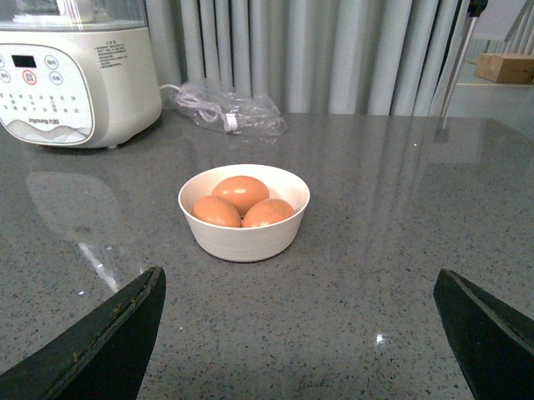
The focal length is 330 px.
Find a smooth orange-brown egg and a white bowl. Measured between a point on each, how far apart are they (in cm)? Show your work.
Smooth orange-brown egg: pixel (214, 210), depth ≈ 28.7 cm
White bowl: pixel (244, 245), depth ≈ 27.1 cm
Offset in the image plane ≈ 3.9 cm
Depth offset = 28.7 - 27.1 = 1.6 cm
Distance = √(offset in the image plane² + depth offset²) = √(3.9² + 1.6²) = 4.2 cm
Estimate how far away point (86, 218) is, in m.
0.354
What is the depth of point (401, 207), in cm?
37.8
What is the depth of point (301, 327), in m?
0.235
